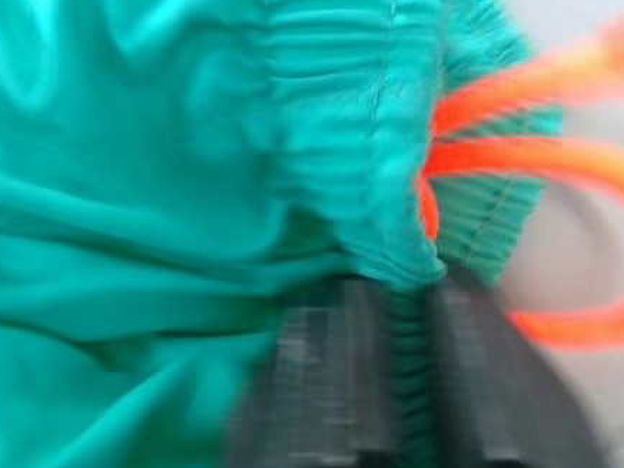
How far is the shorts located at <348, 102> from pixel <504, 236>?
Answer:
3.7 cm
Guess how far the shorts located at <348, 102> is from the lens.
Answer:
7.5 cm
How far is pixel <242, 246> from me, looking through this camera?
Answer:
8.2 cm
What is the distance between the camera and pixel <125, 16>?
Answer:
7.7 cm
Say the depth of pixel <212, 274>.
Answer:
8.3 cm
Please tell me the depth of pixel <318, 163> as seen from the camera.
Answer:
7.7 cm
